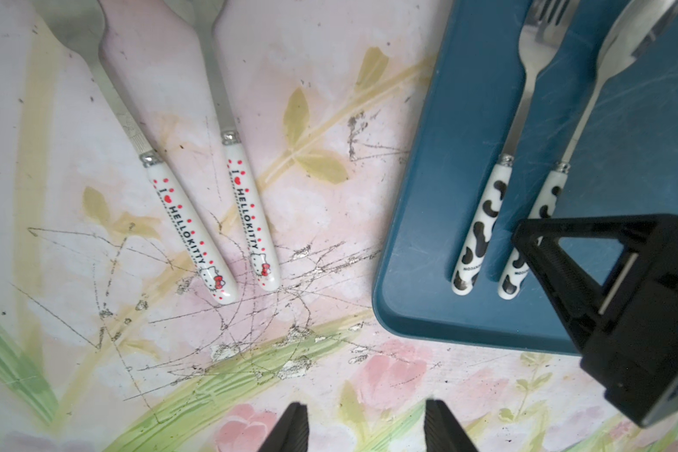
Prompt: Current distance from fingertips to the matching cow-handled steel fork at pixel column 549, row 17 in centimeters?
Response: 19.0 centimetres.

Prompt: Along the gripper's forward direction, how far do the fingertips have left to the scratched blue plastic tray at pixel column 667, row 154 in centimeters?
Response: 13.5 centimetres.

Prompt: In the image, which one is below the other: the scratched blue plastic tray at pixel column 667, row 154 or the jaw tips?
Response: The jaw tips.

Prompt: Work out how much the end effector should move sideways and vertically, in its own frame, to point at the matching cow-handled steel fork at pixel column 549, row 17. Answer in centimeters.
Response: Right: 9.0 centimetres, up: 12.1 centimetres.

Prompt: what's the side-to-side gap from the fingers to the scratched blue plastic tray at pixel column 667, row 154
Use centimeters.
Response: Right: 19.6 centimetres.

